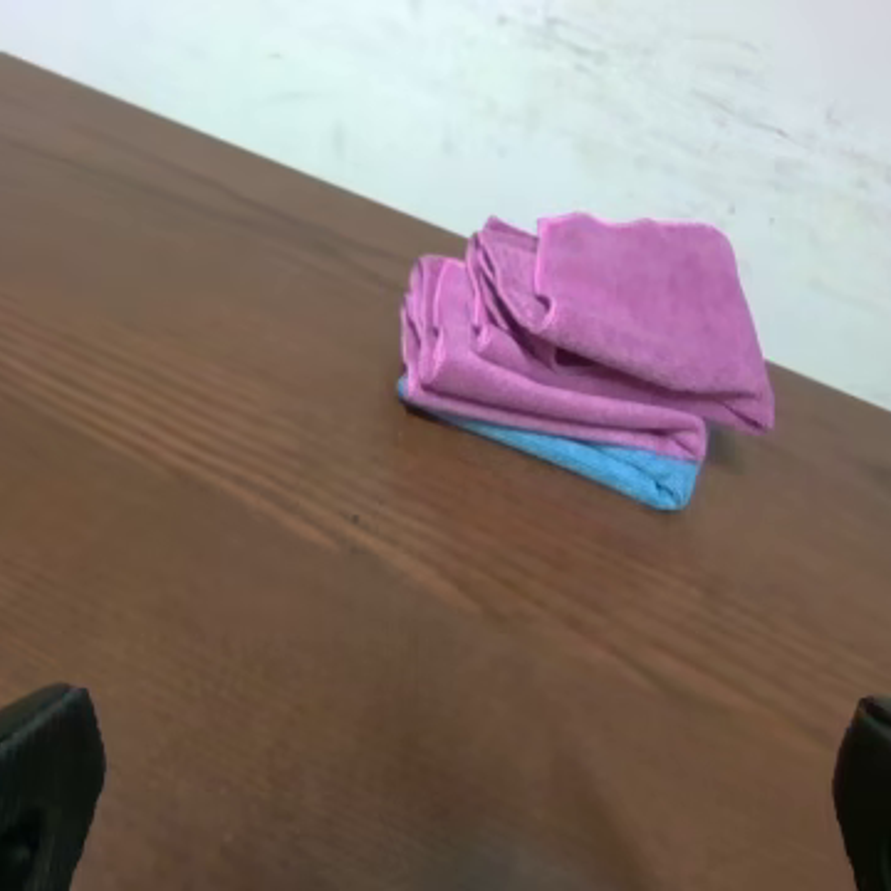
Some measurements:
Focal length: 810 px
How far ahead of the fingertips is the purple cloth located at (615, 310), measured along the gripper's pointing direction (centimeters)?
29.8 centimeters
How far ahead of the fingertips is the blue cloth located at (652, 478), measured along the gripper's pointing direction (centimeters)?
28.3 centimeters
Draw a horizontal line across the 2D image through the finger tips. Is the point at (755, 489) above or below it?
above
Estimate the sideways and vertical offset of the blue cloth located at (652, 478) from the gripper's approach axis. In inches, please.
3.7 inches right / 4.7 inches down
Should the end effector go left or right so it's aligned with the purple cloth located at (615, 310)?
right
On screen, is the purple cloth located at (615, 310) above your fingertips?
yes
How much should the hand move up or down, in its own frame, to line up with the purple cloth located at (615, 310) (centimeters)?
3.6 centimeters down
